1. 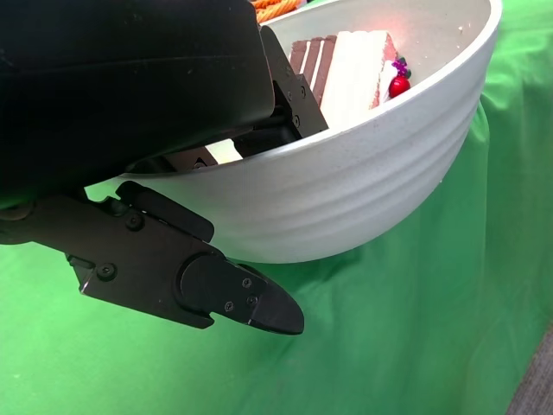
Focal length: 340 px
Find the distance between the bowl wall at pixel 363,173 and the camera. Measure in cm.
about 10.8 cm
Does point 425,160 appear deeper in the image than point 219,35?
yes
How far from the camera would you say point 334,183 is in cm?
about 10.7 cm
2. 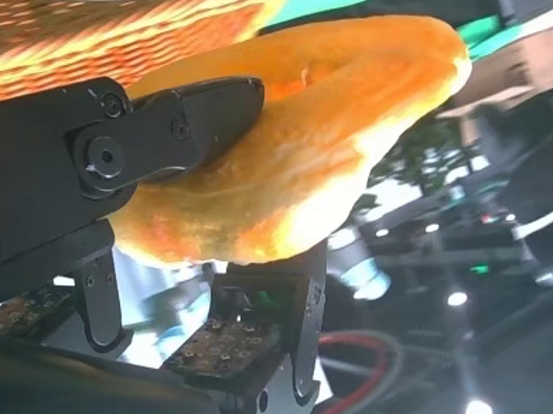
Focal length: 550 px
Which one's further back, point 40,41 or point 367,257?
point 367,257
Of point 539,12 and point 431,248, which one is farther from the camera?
point 431,248
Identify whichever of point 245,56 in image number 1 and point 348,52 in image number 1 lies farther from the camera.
point 348,52 in image number 1
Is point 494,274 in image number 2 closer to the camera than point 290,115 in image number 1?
no
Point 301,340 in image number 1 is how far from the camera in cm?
about 16.4 cm
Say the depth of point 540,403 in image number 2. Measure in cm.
about 365.1 cm
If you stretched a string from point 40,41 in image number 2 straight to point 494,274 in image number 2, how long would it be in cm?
about 608.3 cm
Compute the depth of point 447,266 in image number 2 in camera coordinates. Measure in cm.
about 587.0 cm
